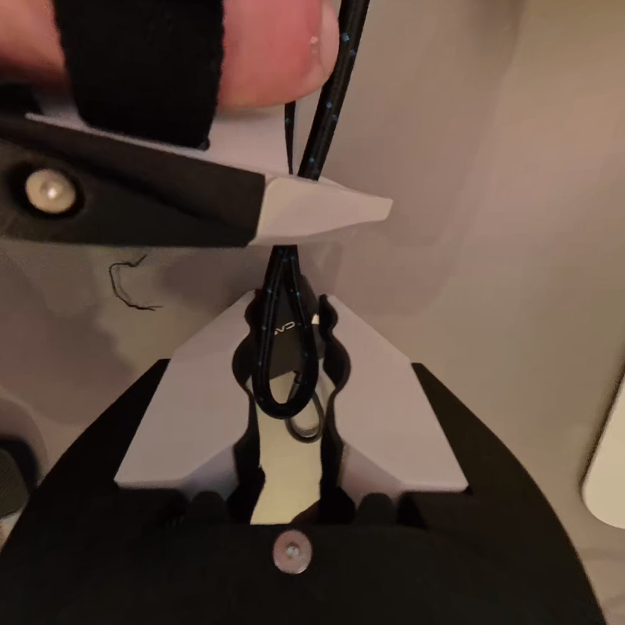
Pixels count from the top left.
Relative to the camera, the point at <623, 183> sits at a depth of 20.1 cm.
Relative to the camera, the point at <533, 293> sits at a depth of 21.6 cm.
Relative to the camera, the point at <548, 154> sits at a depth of 20.2 cm.
